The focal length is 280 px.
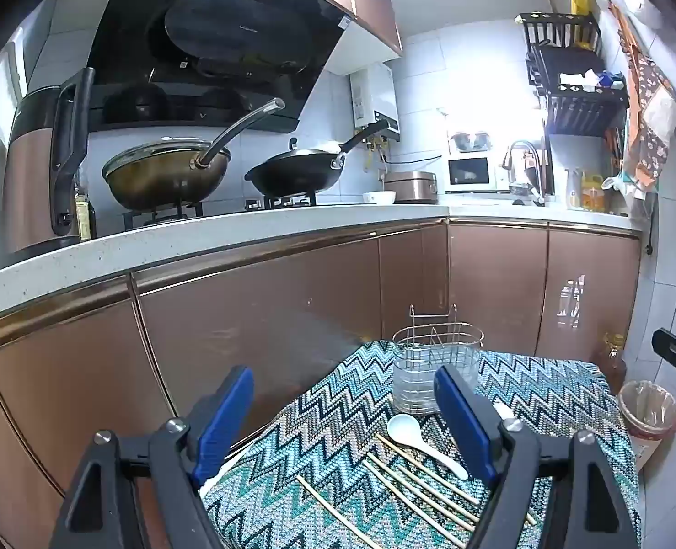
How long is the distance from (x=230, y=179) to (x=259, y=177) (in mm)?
247

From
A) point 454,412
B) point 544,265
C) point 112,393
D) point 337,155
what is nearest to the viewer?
point 454,412

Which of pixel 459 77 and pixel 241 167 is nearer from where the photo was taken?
pixel 241 167

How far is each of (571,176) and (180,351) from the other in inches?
71.43

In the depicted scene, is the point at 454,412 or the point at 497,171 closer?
the point at 454,412

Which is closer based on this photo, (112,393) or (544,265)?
(112,393)

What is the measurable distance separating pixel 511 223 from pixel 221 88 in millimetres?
1198

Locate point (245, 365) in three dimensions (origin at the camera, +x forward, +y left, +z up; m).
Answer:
(0.423, 0.151, -0.146)

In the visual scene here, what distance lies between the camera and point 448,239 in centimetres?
117.1

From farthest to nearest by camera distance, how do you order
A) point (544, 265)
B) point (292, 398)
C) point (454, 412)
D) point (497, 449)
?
point (544, 265) > point (292, 398) > point (454, 412) > point (497, 449)

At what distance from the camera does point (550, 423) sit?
30.7 cm

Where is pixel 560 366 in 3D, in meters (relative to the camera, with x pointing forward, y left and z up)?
(0.446, -0.489, -0.194)

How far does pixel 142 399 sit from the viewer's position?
0.284 m

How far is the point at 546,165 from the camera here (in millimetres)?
1175

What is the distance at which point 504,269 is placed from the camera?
1032 millimetres

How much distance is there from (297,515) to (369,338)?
0.508 metres

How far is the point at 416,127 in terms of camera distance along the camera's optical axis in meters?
1.647

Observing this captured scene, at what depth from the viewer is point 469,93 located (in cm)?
137.1

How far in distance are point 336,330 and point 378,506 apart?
39.1cm

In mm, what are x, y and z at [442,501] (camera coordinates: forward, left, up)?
(235, -123, -267)

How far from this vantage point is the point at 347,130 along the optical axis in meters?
1.476

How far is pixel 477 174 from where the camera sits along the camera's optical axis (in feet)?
4.797

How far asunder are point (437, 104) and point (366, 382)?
5.819 feet
